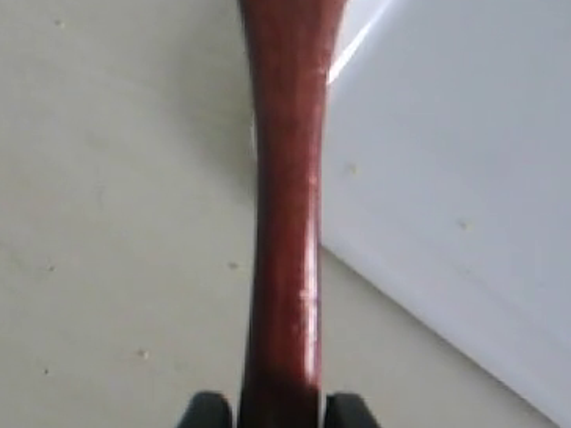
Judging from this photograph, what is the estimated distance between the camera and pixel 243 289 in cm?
22.8

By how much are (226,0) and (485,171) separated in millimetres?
90

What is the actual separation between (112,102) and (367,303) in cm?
9.5

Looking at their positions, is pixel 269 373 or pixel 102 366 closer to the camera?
pixel 269 373

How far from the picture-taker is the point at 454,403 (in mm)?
230

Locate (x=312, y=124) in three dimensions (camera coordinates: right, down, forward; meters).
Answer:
(0.004, -0.011, 0.100)

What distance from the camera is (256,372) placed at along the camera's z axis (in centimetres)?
10.2

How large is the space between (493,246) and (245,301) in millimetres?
75

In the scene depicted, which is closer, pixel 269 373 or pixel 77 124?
pixel 269 373

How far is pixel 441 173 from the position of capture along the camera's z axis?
8.92 inches

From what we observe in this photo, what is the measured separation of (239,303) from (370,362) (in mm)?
43

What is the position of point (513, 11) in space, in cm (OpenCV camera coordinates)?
(6.5, -5.8, 22.5)

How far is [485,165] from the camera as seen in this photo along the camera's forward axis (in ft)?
0.744

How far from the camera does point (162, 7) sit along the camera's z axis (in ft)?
0.735

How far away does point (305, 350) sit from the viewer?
101 millimetres

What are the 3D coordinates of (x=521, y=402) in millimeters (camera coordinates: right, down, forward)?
(70, 56, 230)

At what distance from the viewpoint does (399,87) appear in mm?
226

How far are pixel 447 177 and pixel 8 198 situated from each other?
128mm

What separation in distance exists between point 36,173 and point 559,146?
5.98 inches

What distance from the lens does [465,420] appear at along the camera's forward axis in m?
0.230
